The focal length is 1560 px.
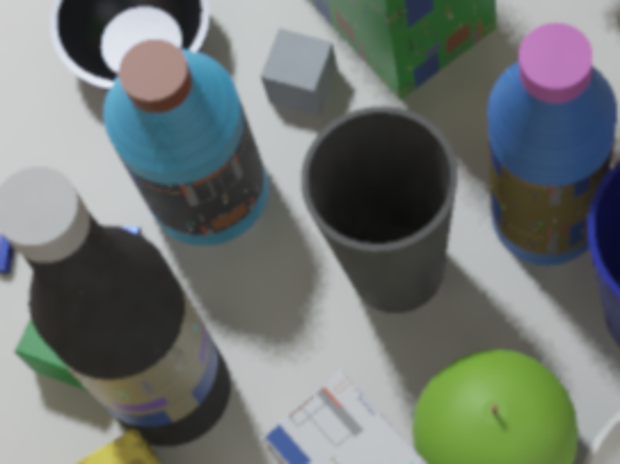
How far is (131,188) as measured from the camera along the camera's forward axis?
0.819m

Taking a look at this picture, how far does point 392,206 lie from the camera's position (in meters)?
0.770

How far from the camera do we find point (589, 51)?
2.072ft

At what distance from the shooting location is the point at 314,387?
767mm

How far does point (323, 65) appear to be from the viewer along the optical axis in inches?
31.49
